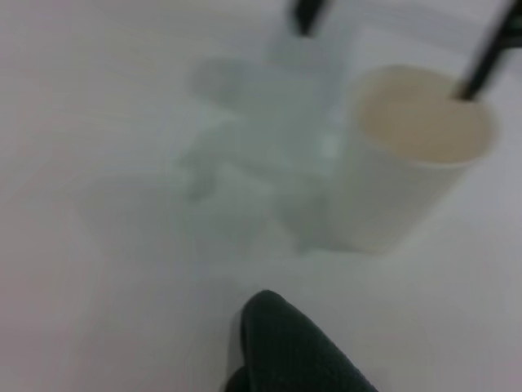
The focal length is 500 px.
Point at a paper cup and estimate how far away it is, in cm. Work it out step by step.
Location: (413, 139)
Edge pixels: (391, 248), (433, 72)
Size in pixels = √((433 - 391)² + (248 - 72)²) = 181 px
Physical size ≈ 9.4 cm
Distance from the camera = focal length · physical size / size in pixels = 500 · 9.4 / 181 = 26.0 cm
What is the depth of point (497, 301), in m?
0.266
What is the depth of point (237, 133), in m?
0.324
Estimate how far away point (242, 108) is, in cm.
34.1
